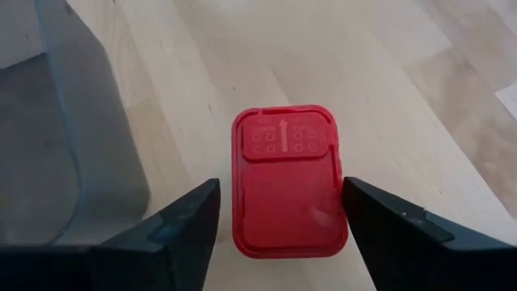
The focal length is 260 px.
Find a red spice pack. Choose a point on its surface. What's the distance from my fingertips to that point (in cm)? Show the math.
Where the fingertips would meet: pixel (283, 188), depth ≈ 10.9 cm
Red spice pack: pixel (288, 181), depth ≈ 11.2 cm
Forward = object depth - fingertip depth = 11.2 - 10.9 = 0.3 cm
Right of the fingertips ≈ 0.3 cm
Down from the fingertips ≈ -0.2 cm
Total distance = sqrt(forward^2 + right^2 + down^2) = sqrt(0.3^2 + 0.3^2 + (-0.2)^2) = 0.5 cm
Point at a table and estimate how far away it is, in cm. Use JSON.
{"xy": [404, 96], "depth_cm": 20.2}
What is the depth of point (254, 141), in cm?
11.7
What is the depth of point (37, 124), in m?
0.223
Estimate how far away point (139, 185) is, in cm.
18.8
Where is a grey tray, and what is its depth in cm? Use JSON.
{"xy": [48, 145], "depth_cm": 21.6}
